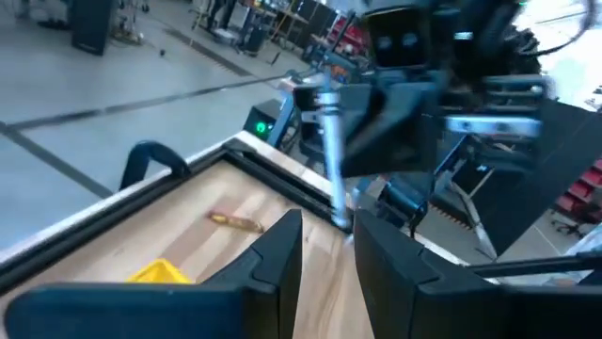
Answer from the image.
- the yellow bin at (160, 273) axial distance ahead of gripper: 0.154 m.
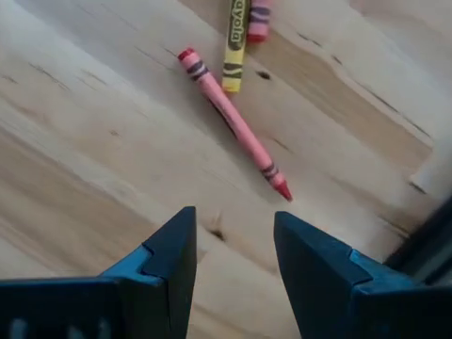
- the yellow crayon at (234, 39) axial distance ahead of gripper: 0.056 m.
